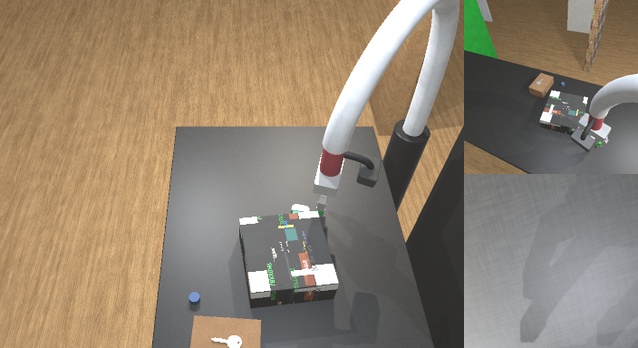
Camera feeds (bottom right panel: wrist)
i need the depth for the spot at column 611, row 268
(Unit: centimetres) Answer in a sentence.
The spot at column 611, row 268 is at a depth of 16.3 centimetres.
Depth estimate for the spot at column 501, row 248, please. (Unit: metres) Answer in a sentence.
The spot at column 501, row 248 lies at roughly 0.163 metres from the camera.
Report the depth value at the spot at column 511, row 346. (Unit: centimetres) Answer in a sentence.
In this image, the depth of the spot at column 511, row 346 is roughly 16.2 centimetres.
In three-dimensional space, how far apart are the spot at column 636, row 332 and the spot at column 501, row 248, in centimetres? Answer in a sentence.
The distance of the spot at column 636, row 332 from the spot at column 501, row 248 is about 10.3 centimetres.
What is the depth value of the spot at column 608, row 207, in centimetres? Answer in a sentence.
The spot at column 608, row 207 lies at roughly 16.3 centimetres from the camera.
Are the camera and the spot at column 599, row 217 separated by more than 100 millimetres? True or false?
True
